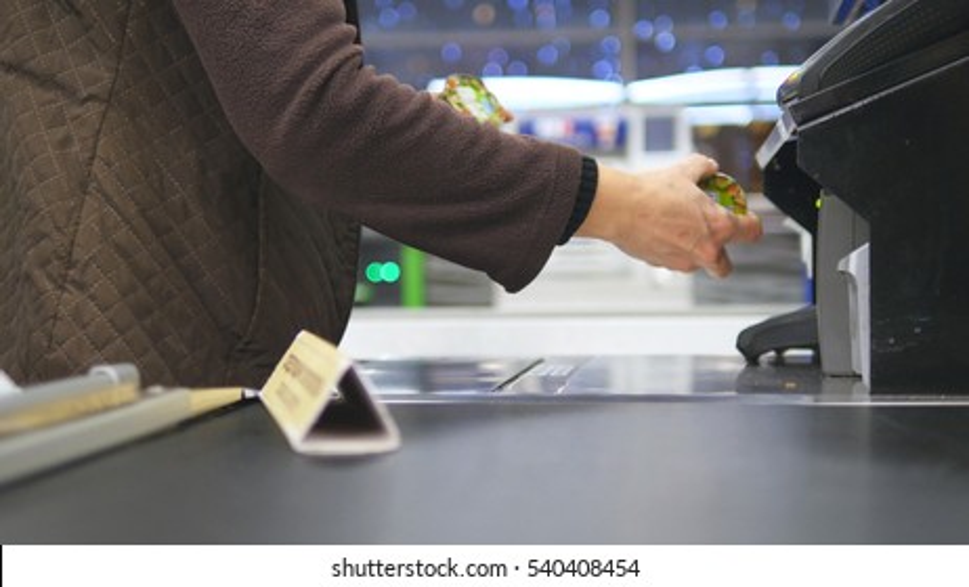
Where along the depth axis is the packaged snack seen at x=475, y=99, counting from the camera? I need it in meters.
The packaged snack seen at x=475, y=99 sits about 1.61 meters away.
